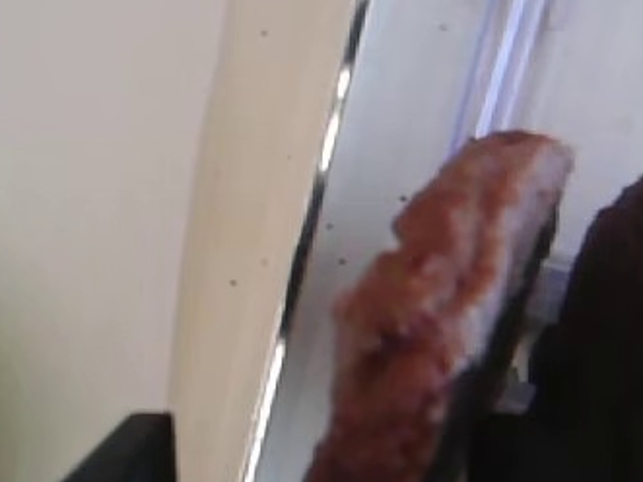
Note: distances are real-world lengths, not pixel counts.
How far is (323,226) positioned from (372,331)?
0.09 metres

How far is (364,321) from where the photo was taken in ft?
0.32

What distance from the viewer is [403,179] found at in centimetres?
18.1

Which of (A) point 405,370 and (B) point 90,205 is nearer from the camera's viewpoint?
(A) point 405,370

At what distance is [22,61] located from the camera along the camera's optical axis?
184 millimetres

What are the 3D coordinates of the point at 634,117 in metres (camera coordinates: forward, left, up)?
(0.173, -0.057, 0.022)

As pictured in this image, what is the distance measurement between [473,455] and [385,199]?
0.254 feet

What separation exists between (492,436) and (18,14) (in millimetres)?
125

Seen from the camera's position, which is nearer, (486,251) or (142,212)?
(486,251)

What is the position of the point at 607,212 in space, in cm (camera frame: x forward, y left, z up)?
(13.7, -4.1, 0.4)

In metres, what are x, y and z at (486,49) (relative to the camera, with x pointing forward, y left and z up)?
(0.174, -0.030, 0.035)

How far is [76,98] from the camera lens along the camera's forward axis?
7.25 inches

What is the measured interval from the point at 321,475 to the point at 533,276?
0.166ft

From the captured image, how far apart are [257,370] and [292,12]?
2.76 inches

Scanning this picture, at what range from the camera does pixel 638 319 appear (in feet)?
0.36

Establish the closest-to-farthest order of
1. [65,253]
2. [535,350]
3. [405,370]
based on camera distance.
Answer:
[405,370]
[535,350]
[65,253]

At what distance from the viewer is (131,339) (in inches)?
7.61

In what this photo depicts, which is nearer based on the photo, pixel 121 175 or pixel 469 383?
pixel 469 383

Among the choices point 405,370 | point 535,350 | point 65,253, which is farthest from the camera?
point 65,253

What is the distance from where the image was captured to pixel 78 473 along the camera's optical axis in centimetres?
9.9

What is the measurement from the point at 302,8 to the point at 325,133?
2.3cm

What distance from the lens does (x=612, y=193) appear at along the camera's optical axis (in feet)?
0.58

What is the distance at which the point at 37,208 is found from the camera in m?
0.19
